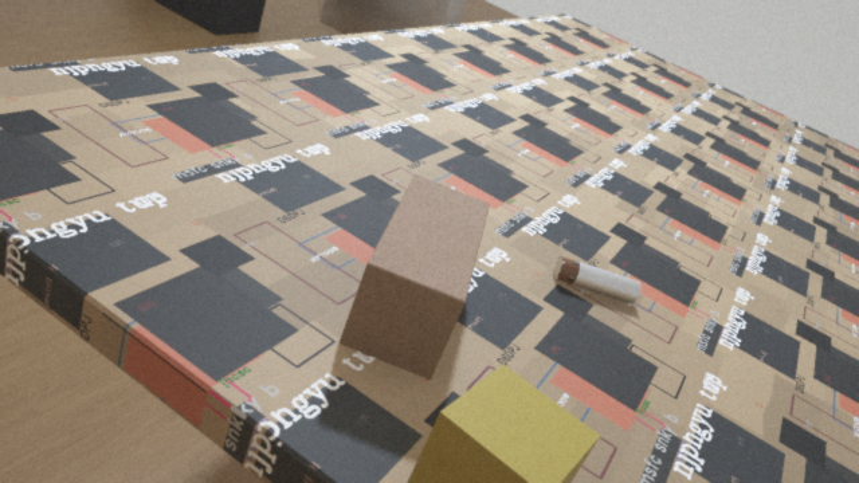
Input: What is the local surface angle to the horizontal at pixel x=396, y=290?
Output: about 90 degrees
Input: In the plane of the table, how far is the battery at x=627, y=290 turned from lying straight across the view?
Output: about 3 degrees
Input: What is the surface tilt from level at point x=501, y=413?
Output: about 0 degrees
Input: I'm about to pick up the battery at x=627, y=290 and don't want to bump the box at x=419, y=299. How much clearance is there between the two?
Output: about 0.078 meters
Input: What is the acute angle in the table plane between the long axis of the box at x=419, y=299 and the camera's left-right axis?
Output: about 79 degrees
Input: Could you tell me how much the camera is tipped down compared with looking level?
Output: about 28 degrees
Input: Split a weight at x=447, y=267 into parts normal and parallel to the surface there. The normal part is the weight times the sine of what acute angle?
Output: about 90 degrees
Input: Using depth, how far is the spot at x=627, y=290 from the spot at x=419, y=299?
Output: about 0.230 meters
